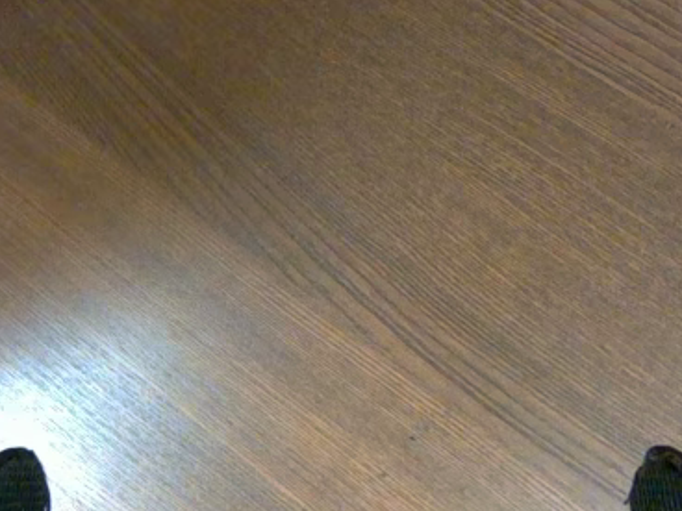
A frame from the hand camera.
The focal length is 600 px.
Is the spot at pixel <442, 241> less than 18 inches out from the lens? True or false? true
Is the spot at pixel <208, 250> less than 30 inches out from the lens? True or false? true
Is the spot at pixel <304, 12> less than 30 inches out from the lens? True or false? true
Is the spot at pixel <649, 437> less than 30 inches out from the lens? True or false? true
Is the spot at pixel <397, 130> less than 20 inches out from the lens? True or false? true
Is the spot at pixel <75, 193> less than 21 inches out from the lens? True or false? true
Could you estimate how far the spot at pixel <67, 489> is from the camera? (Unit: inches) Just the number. 14.8
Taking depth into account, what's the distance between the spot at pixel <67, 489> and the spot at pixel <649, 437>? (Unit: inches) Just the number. 13.3
